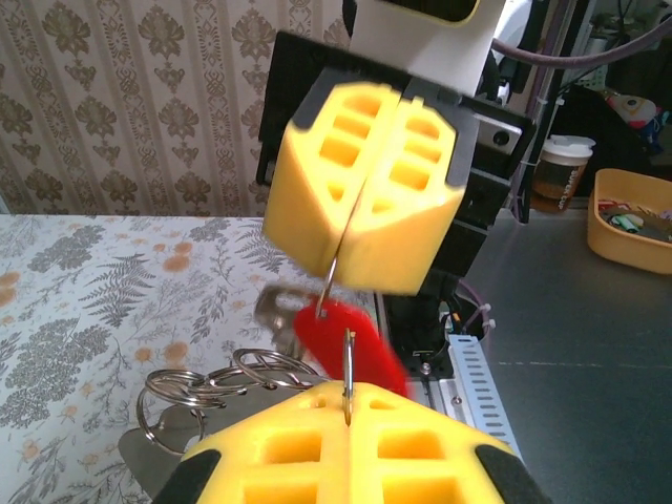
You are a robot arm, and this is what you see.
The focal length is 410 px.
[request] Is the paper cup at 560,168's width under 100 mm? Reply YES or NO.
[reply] YES
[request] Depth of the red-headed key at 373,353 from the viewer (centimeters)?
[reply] 11.4 cm
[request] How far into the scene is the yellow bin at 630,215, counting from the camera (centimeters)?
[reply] 76.6 cm
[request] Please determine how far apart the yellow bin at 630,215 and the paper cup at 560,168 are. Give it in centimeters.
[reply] 17.0 cm
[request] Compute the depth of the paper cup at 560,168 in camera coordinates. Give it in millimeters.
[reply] 743 mm
